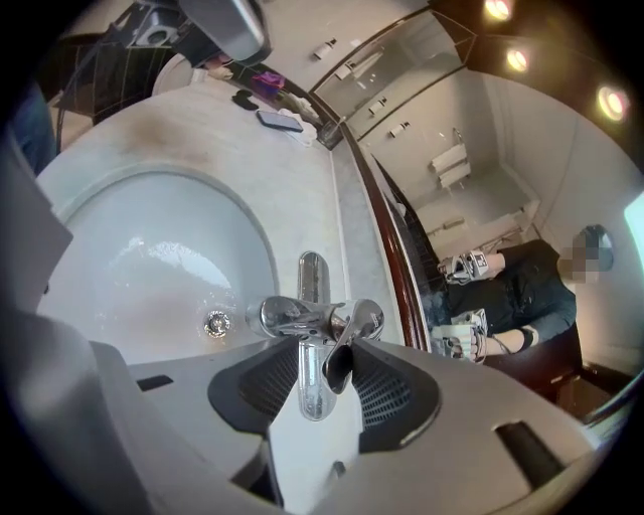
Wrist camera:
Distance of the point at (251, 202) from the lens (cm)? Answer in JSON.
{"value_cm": 24.0}

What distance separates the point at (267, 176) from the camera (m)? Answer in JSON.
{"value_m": 0.290}

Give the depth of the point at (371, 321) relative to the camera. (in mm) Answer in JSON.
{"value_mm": 145}

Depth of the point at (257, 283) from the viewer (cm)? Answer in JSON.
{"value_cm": 24.5}

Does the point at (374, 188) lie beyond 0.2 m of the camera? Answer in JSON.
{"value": true}

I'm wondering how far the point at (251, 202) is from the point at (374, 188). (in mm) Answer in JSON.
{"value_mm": 282}

